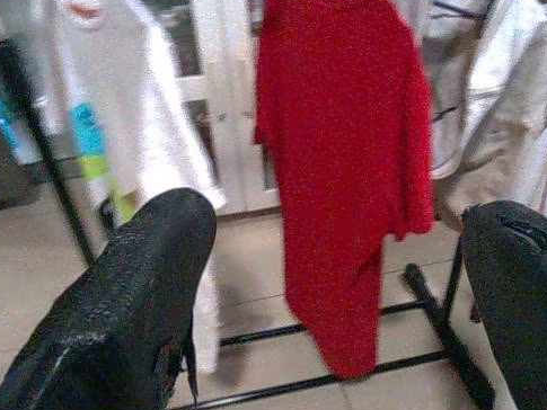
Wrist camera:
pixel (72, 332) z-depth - 6.1 cm
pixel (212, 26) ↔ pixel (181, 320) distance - 102.1 cm
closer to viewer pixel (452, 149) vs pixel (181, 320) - pixel (181, 320)
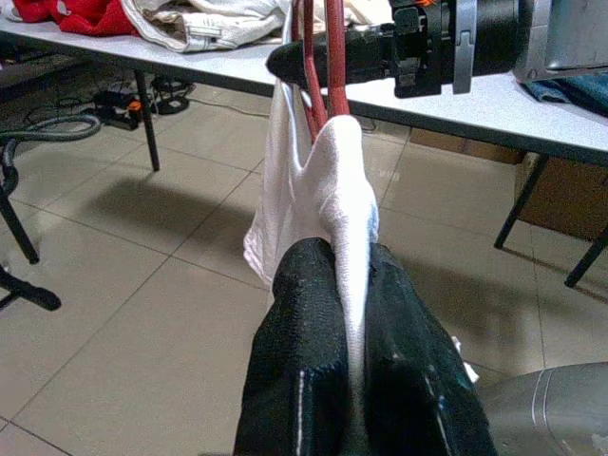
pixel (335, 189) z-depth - 8.1 cm
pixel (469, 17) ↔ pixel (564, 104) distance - 40.2 cm
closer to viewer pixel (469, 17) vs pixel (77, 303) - pixel (469, 17)
